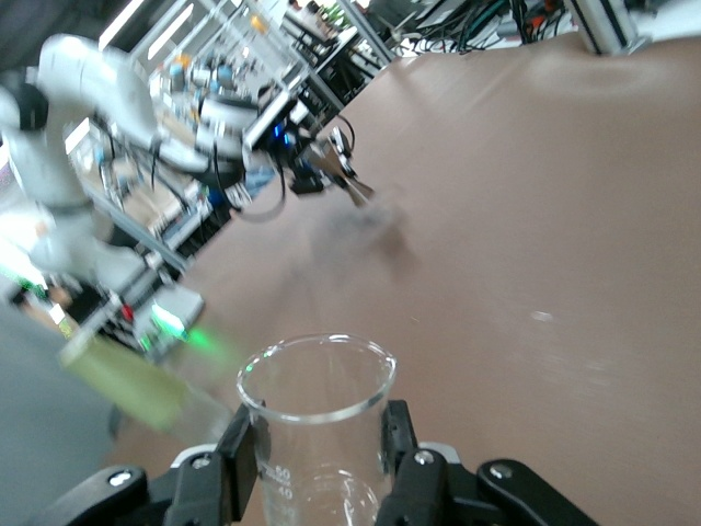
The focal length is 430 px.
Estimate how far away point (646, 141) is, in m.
0.42
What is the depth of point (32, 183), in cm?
85.7
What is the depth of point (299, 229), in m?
1.02
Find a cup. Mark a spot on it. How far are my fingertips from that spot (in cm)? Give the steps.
Where the fingertips would meet: pixel (325, 419), depth ≈ 16.4 cm
Cup: pixel (314, 391), depth ≈ 16.7 cm
Ahead = object depth - fingertip depth = 16.7 - 16.4 = 0.3 cm
Right of the fingertips ≈ -0.4 cm
Down from the fingertips ≈ -1.0 cm
Distance = sqrt(ahead^2 + right^2 + down^2) = sqrt(0.3^2 + (-0.4)^2 + (-1.0)^2) = 1.1 cm
